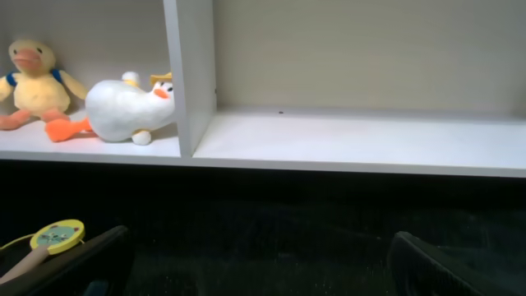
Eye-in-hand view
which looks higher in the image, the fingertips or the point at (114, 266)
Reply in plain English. In the image, the fingertips appear higher than the point at (114, 266).
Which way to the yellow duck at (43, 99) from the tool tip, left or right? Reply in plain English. The side of the gripper that the yellow duck at (43, 99) is on is the left.
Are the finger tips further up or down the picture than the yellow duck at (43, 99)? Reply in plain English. The finger tips are further down in the picture.
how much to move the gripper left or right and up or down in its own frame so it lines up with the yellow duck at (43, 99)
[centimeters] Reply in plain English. The in-plane displacement from the gripper axis to the yellow duck at (43, 99) amounts to 31.5 cm to the left and 4.2 cm down.
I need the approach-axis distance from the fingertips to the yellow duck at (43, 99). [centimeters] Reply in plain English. The forward offset of the yellow duck at (43, 99) from the gripper's fingertips along the gripper's pointing direction is 28.8 cm.
